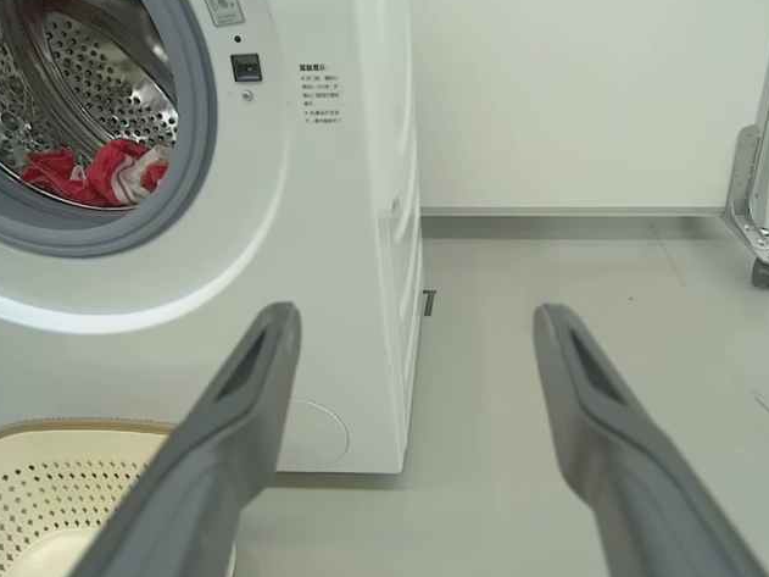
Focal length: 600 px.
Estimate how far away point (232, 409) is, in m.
0.074
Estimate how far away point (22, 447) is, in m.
0.564
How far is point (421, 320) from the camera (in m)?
0.921
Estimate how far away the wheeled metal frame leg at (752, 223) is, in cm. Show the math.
Physical size ≈ 23.6 cm
Opposite edges: (737, 147), (765, 287)
Size in pixels = sqrt((765 - 737)^2 + (287 - 147)^2) = 143 px
Depth = focal length * physical size / size in pixels = 600 * 23.6 / 143 = 99.0 cm
